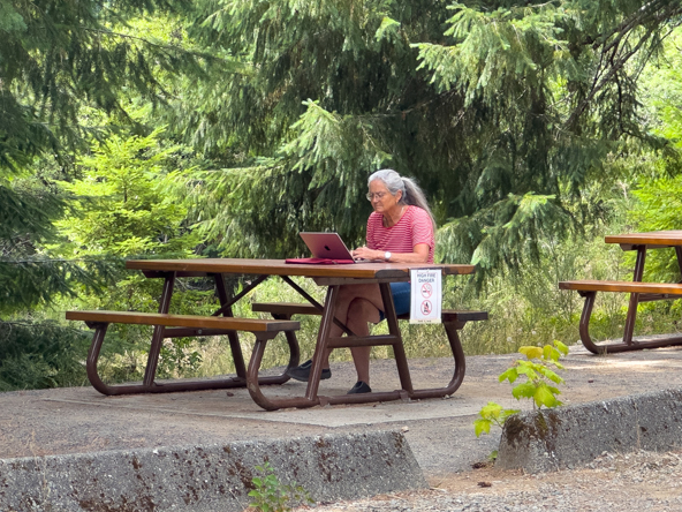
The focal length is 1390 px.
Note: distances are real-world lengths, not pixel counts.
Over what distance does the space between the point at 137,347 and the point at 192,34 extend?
5886mm

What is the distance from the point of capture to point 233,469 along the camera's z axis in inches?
220

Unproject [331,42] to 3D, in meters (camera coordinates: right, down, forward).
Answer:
(-0.12, -2.69, 17.45)

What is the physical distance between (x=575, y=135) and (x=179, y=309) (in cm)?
559

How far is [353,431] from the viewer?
6151 millimetres

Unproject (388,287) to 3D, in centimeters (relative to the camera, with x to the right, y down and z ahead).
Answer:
(28, 19, 814)

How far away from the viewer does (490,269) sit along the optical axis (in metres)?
16.0

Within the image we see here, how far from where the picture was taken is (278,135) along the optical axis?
19241 millimetres

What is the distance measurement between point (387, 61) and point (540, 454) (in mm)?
11678

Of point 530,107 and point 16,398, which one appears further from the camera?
point 530,107

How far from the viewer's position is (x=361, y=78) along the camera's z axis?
17860 millimetres

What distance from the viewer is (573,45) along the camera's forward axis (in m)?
16.4

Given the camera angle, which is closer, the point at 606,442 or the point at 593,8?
the point at 606,442

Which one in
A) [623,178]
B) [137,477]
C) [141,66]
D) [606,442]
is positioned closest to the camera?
[137,477]

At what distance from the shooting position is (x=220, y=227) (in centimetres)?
1900

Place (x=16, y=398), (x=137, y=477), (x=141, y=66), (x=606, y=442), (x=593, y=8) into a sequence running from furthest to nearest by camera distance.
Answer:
(x=593, y=8) → (x=141, y=66) → (x=16, y=398) → (x=606, y=442) → (x=137, y=477)

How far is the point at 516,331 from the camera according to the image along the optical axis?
13732 mm

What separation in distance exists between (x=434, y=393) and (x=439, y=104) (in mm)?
9566

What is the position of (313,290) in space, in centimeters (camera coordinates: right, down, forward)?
(-41, 52, 2109)

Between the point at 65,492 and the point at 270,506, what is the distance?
2.64 feet

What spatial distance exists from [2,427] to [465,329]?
797cm

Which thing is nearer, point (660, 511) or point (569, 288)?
point (660, 511)

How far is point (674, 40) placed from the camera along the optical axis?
21.0 meters
